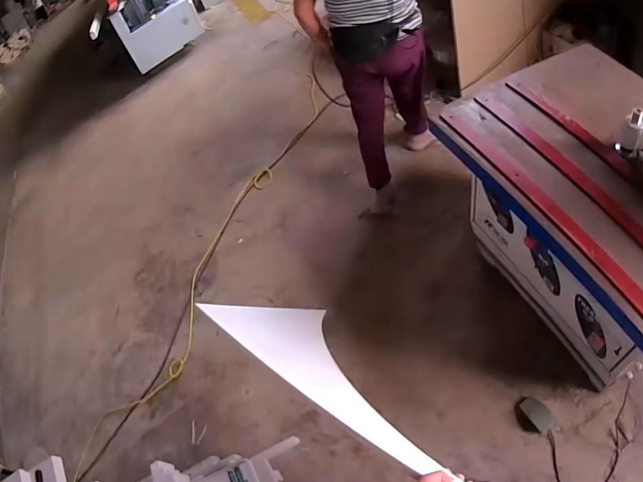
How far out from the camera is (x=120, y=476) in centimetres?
172.2

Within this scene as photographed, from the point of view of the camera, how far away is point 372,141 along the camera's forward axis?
5.984 ft

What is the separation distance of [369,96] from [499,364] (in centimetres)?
121.0

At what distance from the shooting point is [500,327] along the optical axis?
1639 millimetres

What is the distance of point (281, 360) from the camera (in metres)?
0.954

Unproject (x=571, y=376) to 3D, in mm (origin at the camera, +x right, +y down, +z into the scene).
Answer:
(955, 531, 1403)

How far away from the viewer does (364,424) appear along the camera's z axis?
2.556ft

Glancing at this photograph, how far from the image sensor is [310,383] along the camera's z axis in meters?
0.879

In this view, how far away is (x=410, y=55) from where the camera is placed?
4.888 feet

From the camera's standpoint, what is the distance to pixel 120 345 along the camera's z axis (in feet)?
6.986

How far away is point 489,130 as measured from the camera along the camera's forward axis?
109.7cm

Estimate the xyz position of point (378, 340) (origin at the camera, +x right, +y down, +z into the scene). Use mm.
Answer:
(235, 419, 1768)

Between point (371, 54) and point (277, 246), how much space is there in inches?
41.14

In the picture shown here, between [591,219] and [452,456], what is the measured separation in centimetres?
98.5

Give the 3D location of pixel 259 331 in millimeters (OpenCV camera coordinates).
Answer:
(-164, 224, 1074)
